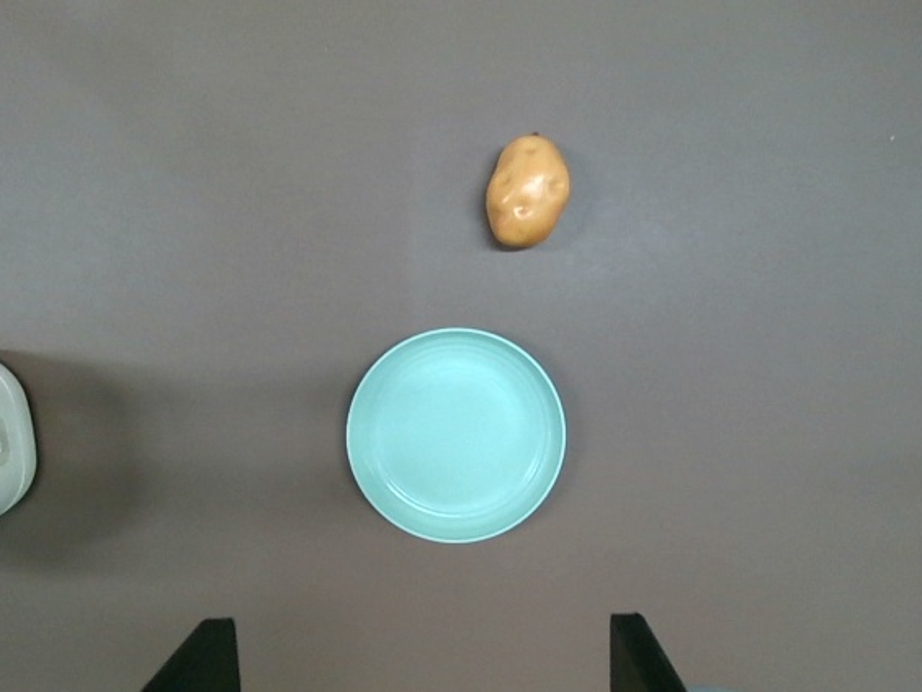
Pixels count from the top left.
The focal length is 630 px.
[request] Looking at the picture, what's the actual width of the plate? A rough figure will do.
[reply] 20 centimetres
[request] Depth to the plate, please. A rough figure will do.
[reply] 58 centimetres
